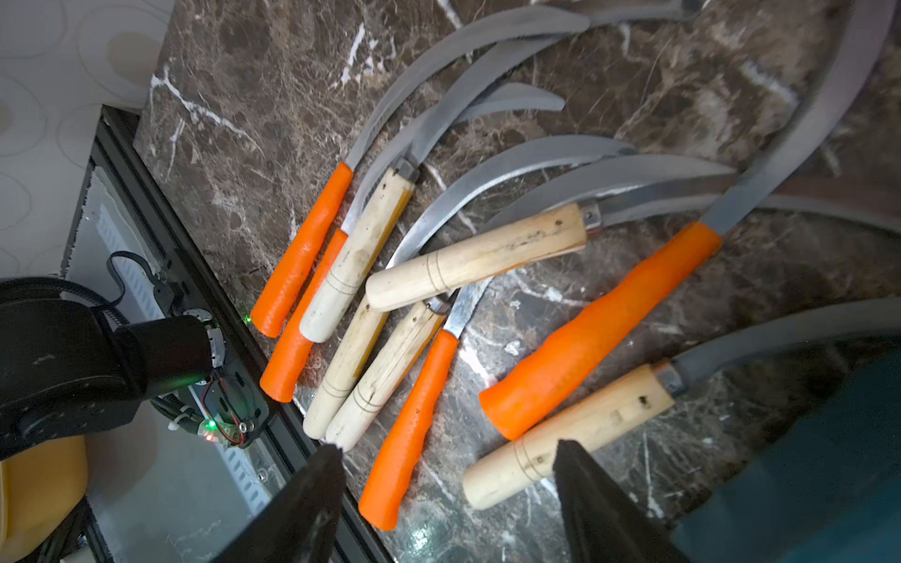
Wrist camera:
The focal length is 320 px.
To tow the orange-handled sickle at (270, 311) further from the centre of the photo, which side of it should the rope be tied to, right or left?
left

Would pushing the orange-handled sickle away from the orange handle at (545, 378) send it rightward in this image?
no

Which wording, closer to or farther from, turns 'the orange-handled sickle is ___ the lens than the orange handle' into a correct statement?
farther from

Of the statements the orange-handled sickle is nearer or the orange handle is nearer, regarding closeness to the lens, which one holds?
the orange handle is nearer

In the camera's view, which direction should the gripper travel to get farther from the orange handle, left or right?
left

